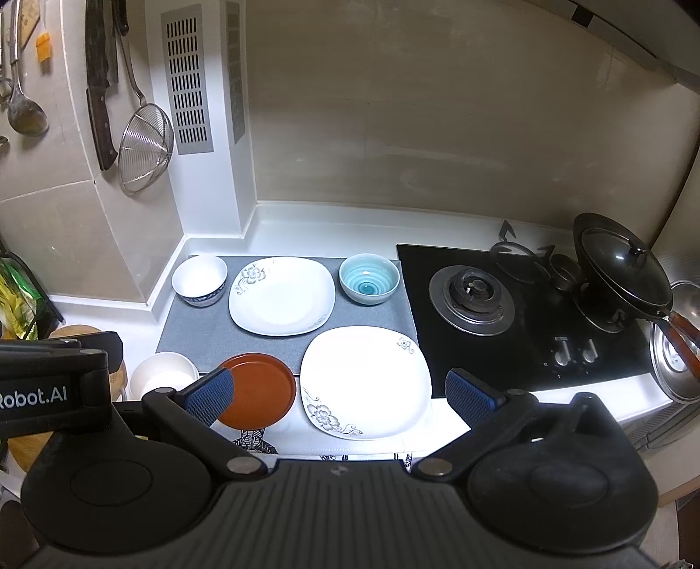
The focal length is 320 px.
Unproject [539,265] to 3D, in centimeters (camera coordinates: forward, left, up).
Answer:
(70.2, -49.3, 7.4)

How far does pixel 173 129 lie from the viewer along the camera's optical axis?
1.641 ft

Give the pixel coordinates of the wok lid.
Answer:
(621, 267)

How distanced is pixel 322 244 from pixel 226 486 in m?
0.732

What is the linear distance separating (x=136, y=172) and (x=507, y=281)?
795mm

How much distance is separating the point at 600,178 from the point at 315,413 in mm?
972

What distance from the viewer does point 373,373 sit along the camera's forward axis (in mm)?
527

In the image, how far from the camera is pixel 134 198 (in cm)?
46.1

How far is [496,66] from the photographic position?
516 mm

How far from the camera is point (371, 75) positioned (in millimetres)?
560

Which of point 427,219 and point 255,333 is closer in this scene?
point 255,333

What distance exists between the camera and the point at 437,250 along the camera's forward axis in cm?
77.0

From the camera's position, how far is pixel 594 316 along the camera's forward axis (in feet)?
2.024

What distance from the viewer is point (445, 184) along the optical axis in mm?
751

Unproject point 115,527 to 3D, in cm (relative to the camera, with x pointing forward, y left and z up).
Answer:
(3.2, 3.6, -3.7)

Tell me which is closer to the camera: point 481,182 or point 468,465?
point 468,465

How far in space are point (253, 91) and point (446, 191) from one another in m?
0.518

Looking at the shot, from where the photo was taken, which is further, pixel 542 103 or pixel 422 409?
pixel 542 103
